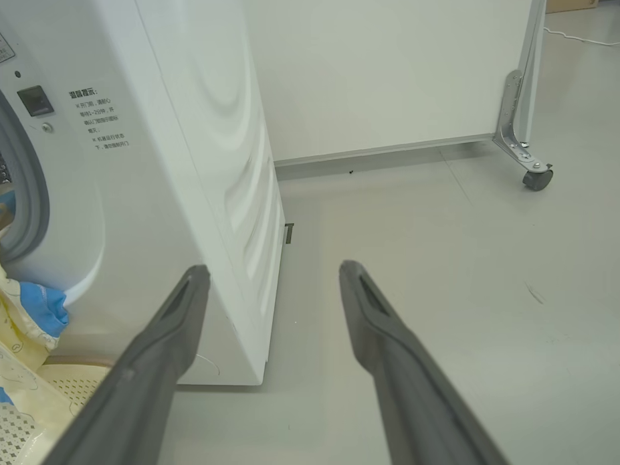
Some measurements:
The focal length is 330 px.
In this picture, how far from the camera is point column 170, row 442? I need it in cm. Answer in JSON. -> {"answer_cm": 46.8}
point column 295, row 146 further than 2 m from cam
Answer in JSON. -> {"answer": false}
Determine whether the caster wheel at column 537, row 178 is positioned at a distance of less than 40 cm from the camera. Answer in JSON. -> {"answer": false}
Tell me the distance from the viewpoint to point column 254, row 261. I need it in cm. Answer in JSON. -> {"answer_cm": 51.2}
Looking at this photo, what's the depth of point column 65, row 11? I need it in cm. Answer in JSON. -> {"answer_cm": 18.8}
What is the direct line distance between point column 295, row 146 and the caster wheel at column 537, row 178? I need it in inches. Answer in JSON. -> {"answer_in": 22.9}
